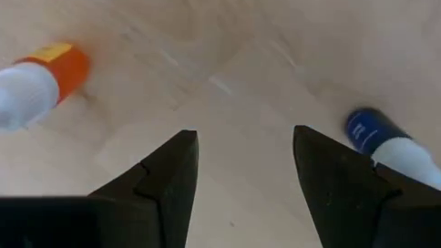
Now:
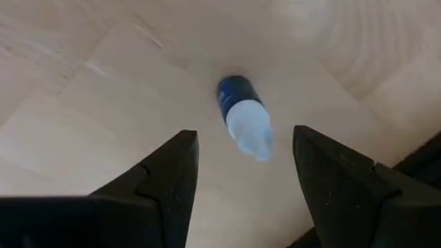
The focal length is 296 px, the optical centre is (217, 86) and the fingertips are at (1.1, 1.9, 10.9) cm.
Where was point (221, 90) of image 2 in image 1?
[356, 122]
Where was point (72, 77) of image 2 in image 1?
[194, 91]
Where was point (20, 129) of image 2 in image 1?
[129, 143]
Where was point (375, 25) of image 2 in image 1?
out of view
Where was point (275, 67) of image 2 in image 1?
[422, 102]
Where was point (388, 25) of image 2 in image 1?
out of view
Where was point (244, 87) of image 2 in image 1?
[386, 122]
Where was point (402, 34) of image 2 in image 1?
out of view
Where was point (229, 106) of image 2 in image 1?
[377, 141]
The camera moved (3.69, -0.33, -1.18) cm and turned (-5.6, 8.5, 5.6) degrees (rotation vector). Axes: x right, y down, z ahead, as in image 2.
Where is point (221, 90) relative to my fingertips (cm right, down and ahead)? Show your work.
In image 1: (356, 122)
Lens distortion: small
Without the rotation = (356, 122) rotated by (5.6, -8.5, -5.6) degrees = (306, 81)
Disparity in x = 306 - 221 = 85 px
Pixels from centre = 306 - 217 = 89 px
Depth = (focal length * move right - pixels from centre * move ahead) / disparity = (296 * 3.69 - 89 * (-1.18)) / 85 = (1092.24 - (-105.02)) / 85 = 1197.26 / 85 = 14.1 cm
Right of the camera = (x - centre x) * depth / focal length = (221 - 217) * 14.1 / 296 = 0.2 cm
Down from the camera = (y - centre y) * depth / focal length = (90 - 86) * 14.1 / 296 = 0.2 cm
From the fingertips = (right, down, depth) - fingertips = (0.2, 0.2, 14.1) - (1.1, 1.9, 10.9) = (-0.9, -1.7, 3.2) cm
Would the fingertips close on that exact spot? no
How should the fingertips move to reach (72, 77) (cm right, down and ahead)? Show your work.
In image 1: (194, 91)
Lens distortion: small
Without the rotation = (194, 91) rotated by (5.6, -8.5, -5.6) degrees = (148, 66)
Disparity in x = 148 - 72 = 76 px
Pixels from centre = 148 - 217 = -69 px
Depth = (focal length * move right - pixels from centre * move ahead) / disparity = (296 * 3.69 - (-69) * (-1.18)) / 76 = (1092.24 - 81.42) / 76 = 1010.82 / 76 = 13.3 cm
Right of the camera = (x - centre x) * depth / focal length = (72 - 217) * 13.3 / 296 = -6.5 cm
Down from the camera = (y - centre y) * depth / focal length = (77 - 86) * 13.3 / 296 = -0.4 cm
From the fingertips = (right, down, depth) - fingertips = (-6.5, -0.4, 13.3) - (1.1, 1.9, 10.9) = (-7.6, -2.3, 2.4) cm
Would the fingertips close on that exact spot? no
